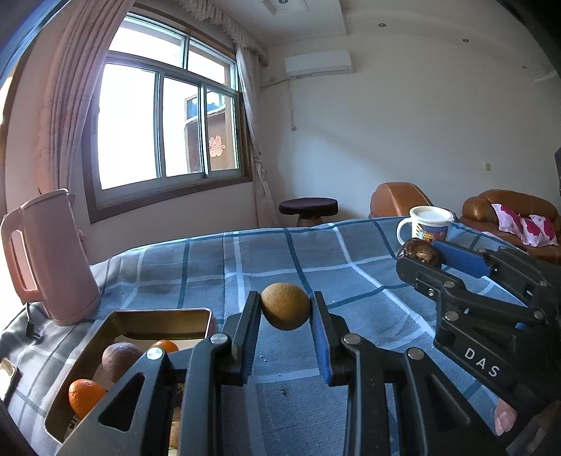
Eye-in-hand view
- To stop the brownish fruit at [285, 304] from being pushed sideways into the printed mug, which side of the brownish fruit at [285, 304] should a stopper go on, right or left, as the camera sees it?
- right
- Which way does the printed mug slide in the picture if it's pulled away from the brownish fruit at [285, 304], left or right?
- right
- If you pan a magnifier upward starting at the photo's bottom edge, which of the printed mug or the brownish fruit at [285, 304] does it pass over first?
- the brownish fruit
- Would a depth camera at this viewpoint give the printed mug a lesser depth reading than the brownish fruit at [285, 304]?
- no
